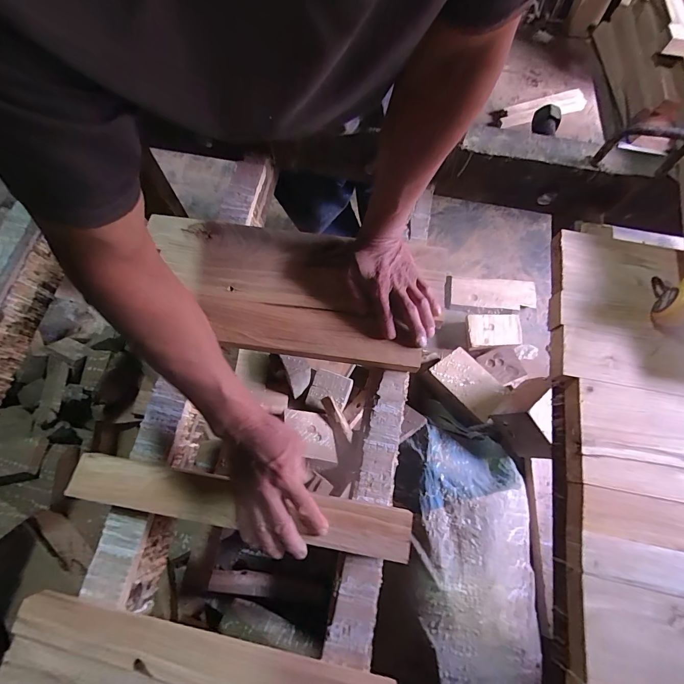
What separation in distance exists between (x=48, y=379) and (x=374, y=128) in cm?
112.3

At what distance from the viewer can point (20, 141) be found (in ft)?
0.776

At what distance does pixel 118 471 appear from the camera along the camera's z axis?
44.1cm

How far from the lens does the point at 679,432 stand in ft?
1.572

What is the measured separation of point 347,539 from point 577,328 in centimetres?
42.2

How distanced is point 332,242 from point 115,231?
30.6cm

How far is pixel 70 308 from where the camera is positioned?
43.38 inches

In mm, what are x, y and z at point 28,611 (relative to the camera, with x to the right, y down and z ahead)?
(-354, 305, 401)

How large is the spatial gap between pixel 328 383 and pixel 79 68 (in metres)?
0.977

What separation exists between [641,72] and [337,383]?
1179mm

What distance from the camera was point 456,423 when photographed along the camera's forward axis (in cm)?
112.8

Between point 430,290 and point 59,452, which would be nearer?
point 430,290

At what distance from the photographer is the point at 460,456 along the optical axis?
95.5 cm

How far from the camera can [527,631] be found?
768 mm

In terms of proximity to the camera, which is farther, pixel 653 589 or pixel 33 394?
pixel 33 394

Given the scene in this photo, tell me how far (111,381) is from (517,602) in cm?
116.8

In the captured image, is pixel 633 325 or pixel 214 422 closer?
pixel 214 422

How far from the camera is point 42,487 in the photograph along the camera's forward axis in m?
0.918

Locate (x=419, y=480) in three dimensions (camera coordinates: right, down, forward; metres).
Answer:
(0.193, 0.344, 0.881)

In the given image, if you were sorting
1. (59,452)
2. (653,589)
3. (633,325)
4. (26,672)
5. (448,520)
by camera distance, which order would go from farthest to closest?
(59,452), (448,520), (633,325), (653,589), (26,672)

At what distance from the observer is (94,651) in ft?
1.290

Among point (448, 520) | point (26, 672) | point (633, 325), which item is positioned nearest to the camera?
point (26, 672)

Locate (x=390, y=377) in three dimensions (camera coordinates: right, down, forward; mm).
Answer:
(72, 53, 521)
